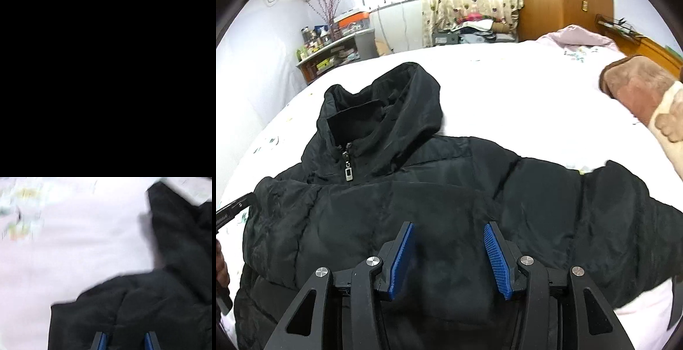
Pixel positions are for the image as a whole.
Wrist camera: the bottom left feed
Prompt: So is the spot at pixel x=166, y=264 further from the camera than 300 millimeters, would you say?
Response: Nope

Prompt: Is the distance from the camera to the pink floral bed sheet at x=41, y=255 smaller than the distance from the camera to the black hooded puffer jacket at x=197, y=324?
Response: Nope

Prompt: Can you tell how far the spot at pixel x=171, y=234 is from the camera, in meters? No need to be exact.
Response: 0.24 meters, roughly.

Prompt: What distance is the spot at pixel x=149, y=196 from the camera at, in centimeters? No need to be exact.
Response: The spot at pixel x=149, y=196 sits about 29 centimeters away.

